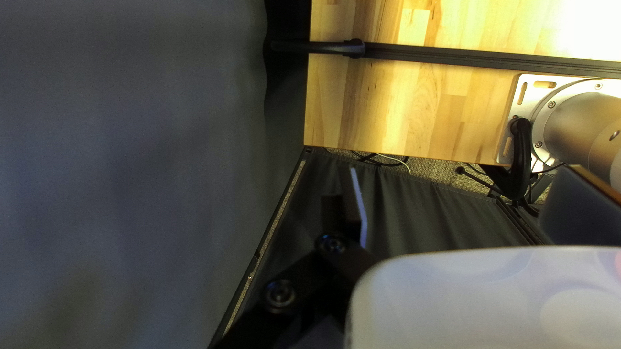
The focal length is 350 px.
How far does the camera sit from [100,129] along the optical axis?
28.2cm

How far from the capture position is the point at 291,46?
1.467 feet

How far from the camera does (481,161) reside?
0.51m

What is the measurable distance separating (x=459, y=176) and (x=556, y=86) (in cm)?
77.3

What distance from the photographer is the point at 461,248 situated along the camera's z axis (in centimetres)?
90.3

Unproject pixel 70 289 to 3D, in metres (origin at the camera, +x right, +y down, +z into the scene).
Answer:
(-0.193, 0.089, 0.277)

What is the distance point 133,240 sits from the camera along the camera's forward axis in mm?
342

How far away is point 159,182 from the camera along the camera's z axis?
1.215ft

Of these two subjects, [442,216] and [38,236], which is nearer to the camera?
[38,236]

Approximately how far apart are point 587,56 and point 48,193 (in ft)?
1.97

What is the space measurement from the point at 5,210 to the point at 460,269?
269 mm

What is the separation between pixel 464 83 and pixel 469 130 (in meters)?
0.07

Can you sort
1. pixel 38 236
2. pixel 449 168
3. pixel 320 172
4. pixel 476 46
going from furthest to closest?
pixel 449 168
pixel 320 172
pixel 476 46
pixel 38 236

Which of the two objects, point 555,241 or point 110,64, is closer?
point 555,241

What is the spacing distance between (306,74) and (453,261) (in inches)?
19.08

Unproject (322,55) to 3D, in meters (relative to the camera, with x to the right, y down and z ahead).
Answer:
(0.017, -0.175, 0.482)

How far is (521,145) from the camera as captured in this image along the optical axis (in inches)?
18.61

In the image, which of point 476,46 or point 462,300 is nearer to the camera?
point 462,300

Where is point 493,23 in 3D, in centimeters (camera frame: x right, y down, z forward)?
(23.4, -20.0, 44.0)

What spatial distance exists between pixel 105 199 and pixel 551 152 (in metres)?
0.54

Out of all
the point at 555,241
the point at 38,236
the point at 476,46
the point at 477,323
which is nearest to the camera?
the point at 477,323

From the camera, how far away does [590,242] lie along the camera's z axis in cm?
12.3

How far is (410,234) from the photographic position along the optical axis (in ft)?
3.03
